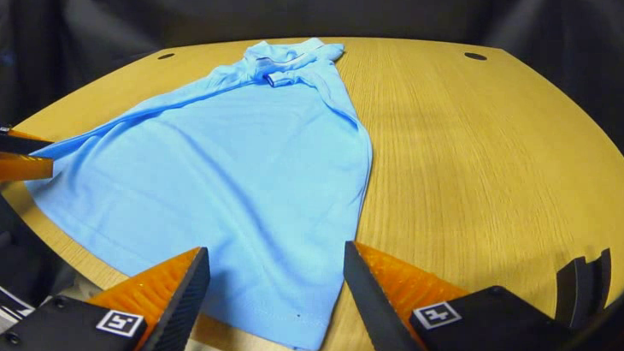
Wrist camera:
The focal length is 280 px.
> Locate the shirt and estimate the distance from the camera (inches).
239,163, 10.0 in
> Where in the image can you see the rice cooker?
Not in frame.
